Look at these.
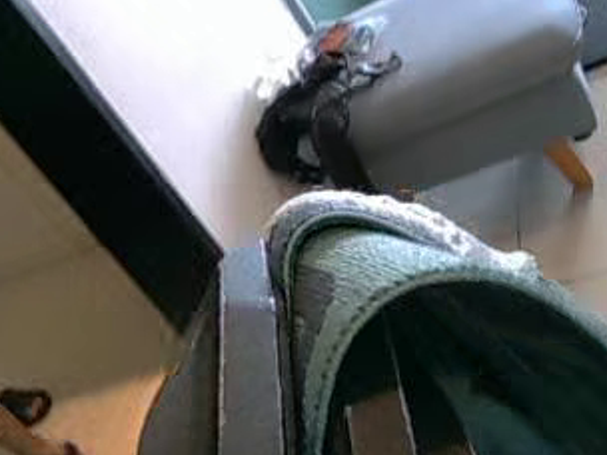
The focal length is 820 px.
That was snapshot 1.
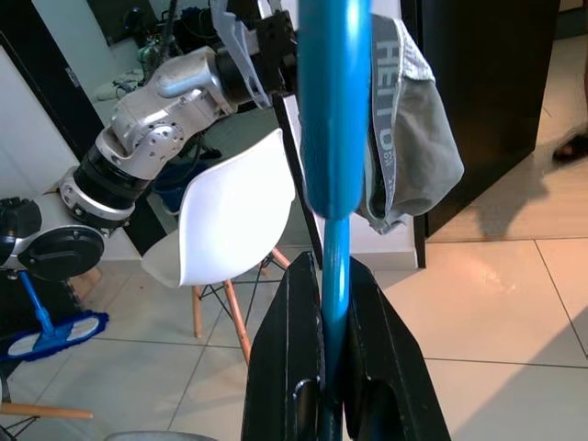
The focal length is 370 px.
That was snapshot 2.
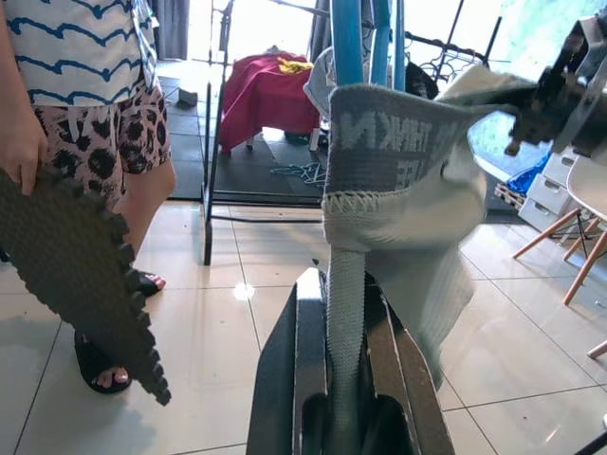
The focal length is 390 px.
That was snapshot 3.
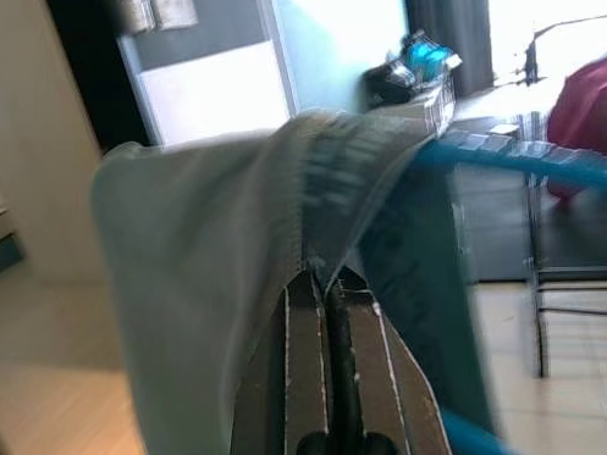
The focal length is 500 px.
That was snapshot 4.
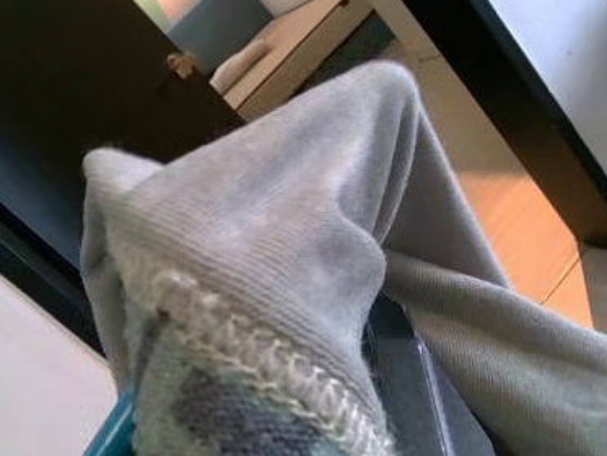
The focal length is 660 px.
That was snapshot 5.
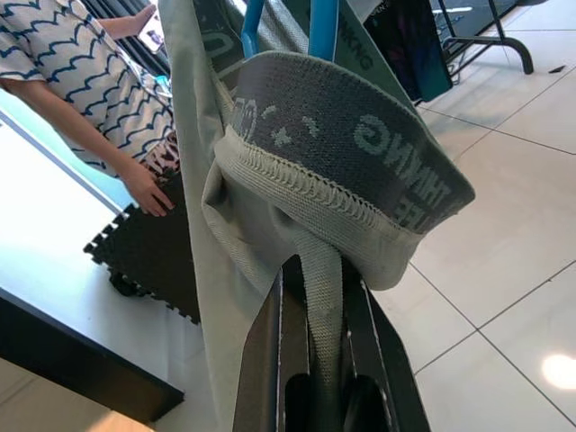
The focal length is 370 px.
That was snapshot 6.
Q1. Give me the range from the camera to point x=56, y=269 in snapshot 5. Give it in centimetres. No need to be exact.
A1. 94

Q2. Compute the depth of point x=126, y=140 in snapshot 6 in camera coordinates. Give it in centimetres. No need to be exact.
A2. 98

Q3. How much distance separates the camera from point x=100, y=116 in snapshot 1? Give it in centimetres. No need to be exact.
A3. 119

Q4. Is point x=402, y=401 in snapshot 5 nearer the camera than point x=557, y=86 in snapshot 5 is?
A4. yes

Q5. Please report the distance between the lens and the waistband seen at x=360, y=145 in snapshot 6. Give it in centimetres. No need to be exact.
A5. 8

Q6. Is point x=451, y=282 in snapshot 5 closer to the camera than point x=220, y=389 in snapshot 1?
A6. no

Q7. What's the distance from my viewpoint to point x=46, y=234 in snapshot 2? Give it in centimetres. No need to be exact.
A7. 32

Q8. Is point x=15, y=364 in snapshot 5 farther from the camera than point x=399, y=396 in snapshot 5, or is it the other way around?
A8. point x=15, y=364 in snapshot 5

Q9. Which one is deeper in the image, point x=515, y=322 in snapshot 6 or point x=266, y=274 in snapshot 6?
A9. point x=515, y=322 in snapshot 6

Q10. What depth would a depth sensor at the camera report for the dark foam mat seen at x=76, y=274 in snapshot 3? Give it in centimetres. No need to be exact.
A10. 63

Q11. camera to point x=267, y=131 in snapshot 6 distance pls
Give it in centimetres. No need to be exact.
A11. 8

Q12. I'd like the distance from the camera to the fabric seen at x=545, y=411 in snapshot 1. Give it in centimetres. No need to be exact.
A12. 9

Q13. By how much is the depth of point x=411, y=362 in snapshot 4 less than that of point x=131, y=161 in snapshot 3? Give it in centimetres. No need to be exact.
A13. 80

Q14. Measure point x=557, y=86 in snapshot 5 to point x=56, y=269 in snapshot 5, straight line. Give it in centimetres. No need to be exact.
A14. 89

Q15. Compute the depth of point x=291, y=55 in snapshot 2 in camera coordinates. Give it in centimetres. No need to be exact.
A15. 27

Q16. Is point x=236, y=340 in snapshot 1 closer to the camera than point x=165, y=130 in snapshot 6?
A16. yes

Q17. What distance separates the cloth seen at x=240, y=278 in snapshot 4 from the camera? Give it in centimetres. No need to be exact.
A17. 13

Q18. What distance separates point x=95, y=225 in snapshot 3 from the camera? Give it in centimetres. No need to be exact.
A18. 55

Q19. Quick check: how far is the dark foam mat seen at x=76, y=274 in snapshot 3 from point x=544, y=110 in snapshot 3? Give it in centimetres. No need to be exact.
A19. 67

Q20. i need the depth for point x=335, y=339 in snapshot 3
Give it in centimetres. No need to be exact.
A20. 7

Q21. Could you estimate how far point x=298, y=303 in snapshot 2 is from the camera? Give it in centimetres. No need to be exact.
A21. 8

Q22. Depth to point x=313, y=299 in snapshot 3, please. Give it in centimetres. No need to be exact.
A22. 8

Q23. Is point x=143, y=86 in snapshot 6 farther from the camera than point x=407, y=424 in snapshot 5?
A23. yes

